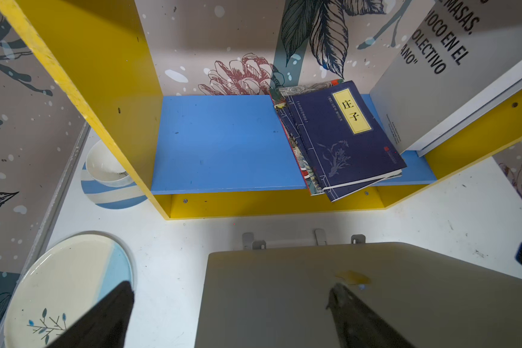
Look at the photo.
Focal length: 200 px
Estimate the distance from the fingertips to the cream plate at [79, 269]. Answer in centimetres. 43.4
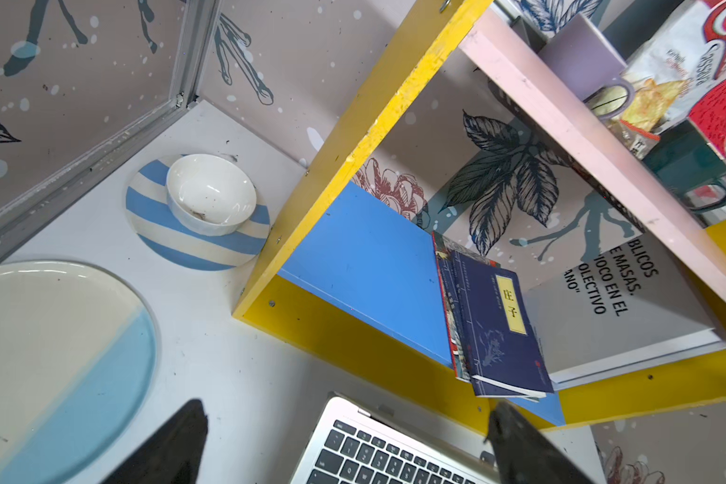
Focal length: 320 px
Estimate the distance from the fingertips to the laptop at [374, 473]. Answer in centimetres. 28.4
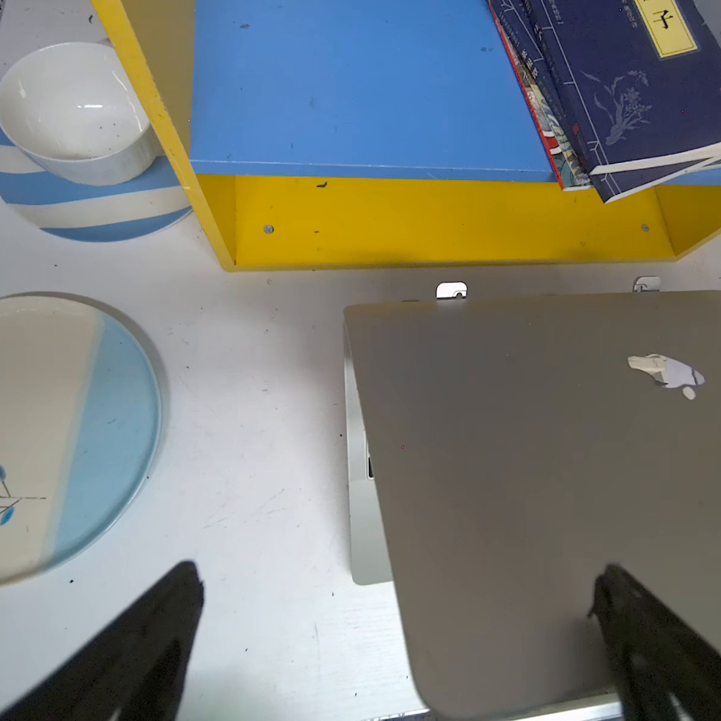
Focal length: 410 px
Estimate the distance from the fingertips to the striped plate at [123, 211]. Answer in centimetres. 42.9
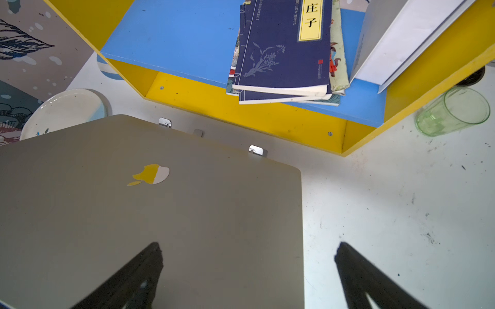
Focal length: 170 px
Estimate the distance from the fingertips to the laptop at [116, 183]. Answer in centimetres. 14.6
